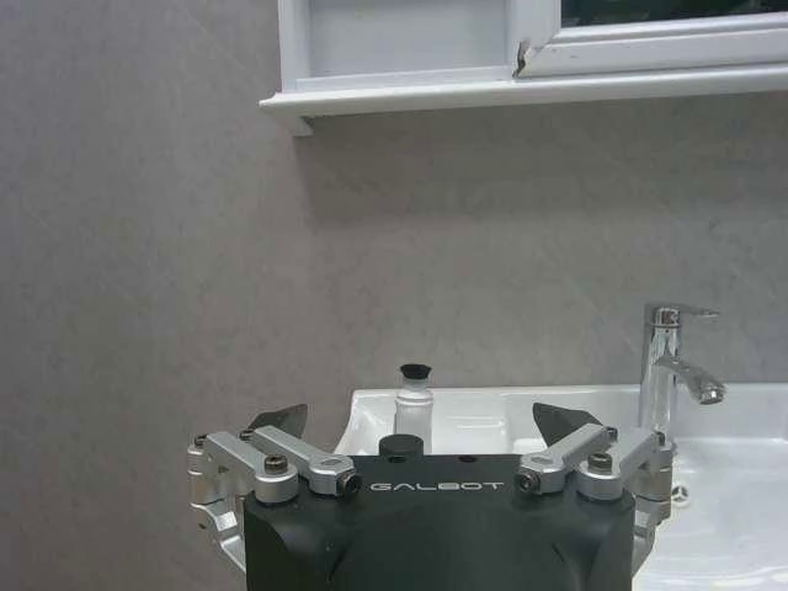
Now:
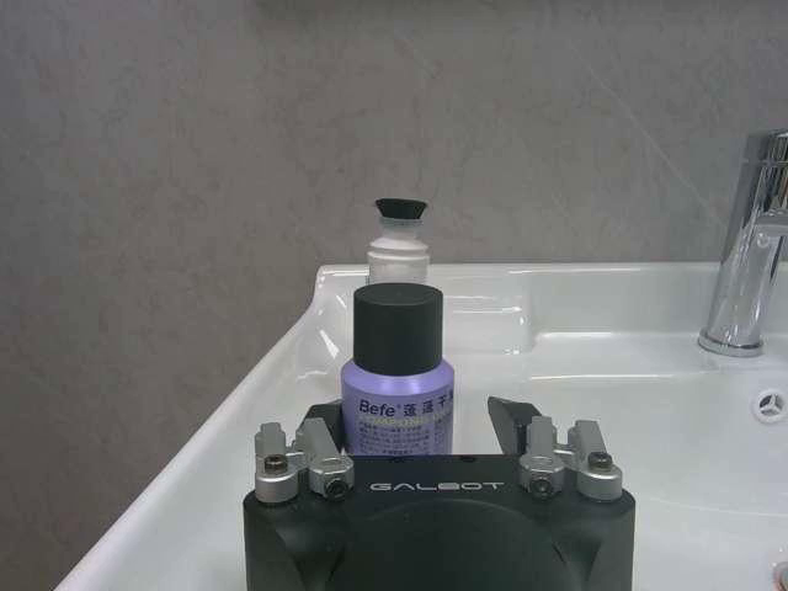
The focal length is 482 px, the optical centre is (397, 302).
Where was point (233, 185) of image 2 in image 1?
[291, 332]
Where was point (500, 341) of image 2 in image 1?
[487, 448]
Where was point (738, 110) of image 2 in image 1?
[645, 279]
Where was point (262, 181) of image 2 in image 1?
[313, 329]
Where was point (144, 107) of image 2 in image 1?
[230, 279]
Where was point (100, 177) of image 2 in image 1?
[194, 326]
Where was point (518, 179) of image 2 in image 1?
[496, 327]
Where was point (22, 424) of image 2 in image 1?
[112, 515]
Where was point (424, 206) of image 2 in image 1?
[430, 368]
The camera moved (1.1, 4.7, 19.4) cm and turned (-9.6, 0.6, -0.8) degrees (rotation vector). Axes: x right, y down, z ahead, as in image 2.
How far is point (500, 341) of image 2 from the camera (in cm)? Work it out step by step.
Match in image 1: (487, 448)
Lens distortion: small
With the camera's turn undone = (487, 448) rotated by (9.6, -0.6, 0.8) degrees = (477, 364)
Disparity in x = 477 - 500 = -23 px
Pixels from centre = 477 - 397 = 80 px
Depth = (focal length * move right - pixels from centre * move ahead) / disparity = (482 * 1.1 - 80 * 19.4) / (-23) = (530.2 - 1552) / (-23) = -1021.8 / (-23) = 44.4 cm
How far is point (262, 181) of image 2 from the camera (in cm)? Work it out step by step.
Match in image 1: (313, 329)
Lens distortion: small
With the camera's turn undone = (313, 329) rotated by (9.6, -0.6, 0.8) degrees = (308, 247)
Disparity in y = 247 - 181 = 66 px
Pixels from centre = 247 - 302 = -55 px
Depth = (focal length * move down - pixels from centre * move ahead) / disparity = (482 * 4.7 - (-55) * 19.4) / 66 = (2265.4 - (-1067)) / 66 = 3332.4 / 66 = 50.5 cm
